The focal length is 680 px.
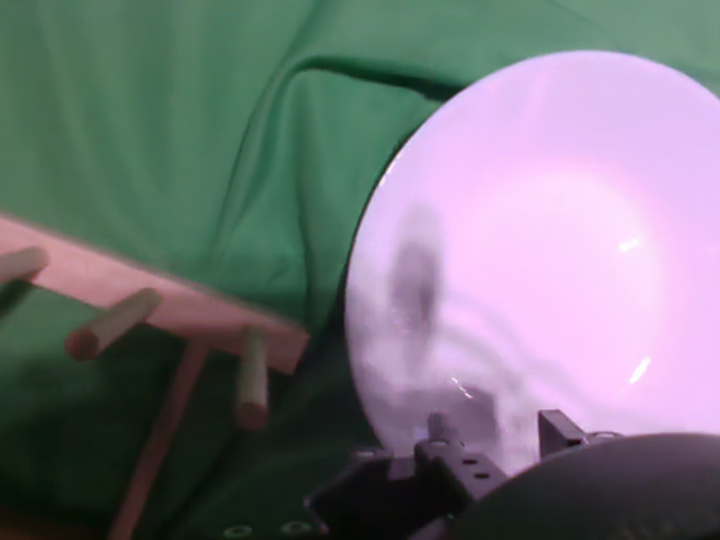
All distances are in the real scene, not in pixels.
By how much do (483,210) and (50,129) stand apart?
178mm

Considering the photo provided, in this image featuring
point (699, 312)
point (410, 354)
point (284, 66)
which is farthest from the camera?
point (699, 312)

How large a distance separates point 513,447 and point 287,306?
12.2cm

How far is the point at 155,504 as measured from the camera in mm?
289

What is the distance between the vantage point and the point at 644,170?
0.301 meters

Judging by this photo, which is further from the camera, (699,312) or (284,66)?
(699,312)

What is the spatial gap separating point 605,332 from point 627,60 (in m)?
0.121

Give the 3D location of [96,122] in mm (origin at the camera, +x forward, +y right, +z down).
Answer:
(269, -102, -58)

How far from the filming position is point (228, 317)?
272mm

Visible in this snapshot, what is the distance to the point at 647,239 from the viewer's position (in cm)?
31.3

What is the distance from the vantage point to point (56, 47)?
0.865 feet

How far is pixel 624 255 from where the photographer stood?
313 mm

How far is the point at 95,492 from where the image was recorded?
0.285m

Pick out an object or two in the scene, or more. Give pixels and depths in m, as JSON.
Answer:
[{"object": "whole dish", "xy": [584, 257], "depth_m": 0.309}, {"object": "rack", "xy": [89, 278], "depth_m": 0.262}]

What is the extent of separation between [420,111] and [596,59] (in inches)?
2.93

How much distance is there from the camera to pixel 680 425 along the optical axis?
312 millimetres

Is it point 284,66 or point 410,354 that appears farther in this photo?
point 410,354

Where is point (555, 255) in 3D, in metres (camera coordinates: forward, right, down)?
(0.307, 0.089, -0.007)
